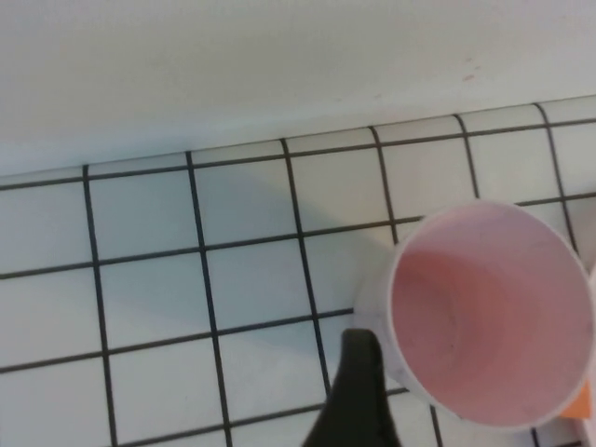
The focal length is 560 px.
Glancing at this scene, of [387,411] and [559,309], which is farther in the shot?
[559,309]

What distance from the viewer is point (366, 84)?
28.0 centimetres

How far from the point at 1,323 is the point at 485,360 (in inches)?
9.22

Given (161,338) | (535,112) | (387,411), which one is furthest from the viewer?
(535,112)

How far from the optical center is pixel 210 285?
29.9 centimetres

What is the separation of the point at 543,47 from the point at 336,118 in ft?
0.355

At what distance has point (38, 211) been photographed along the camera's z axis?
0.972 ft

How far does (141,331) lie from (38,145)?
0.345 feet

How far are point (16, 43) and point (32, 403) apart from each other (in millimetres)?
168

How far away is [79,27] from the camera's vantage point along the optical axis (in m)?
0.194

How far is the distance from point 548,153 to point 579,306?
156mm

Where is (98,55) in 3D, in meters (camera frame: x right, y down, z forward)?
(-0.075, -0.065, 0.213)

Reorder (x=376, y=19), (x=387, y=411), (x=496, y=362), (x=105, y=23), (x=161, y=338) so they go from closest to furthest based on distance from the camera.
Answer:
(x=387, y=411) → (x=105, y=23) → (x=376, y=19) → (x=496, y=362) → (x=161, y=338)

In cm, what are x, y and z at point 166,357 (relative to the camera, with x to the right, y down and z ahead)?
(-6.7, 6.4, 28.6)

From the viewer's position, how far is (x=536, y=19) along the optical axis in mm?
247

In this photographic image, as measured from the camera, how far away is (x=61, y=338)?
28.1 centimetres

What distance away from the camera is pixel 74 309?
0.286 metres

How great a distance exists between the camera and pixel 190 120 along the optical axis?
0.928 feet

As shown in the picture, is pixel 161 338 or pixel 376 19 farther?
pixel 161 338

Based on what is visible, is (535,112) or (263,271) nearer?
(263,271)

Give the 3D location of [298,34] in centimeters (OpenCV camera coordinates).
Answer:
(-0.1, -7.6, 22.3)

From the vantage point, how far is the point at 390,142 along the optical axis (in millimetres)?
335

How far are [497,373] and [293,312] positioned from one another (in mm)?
105
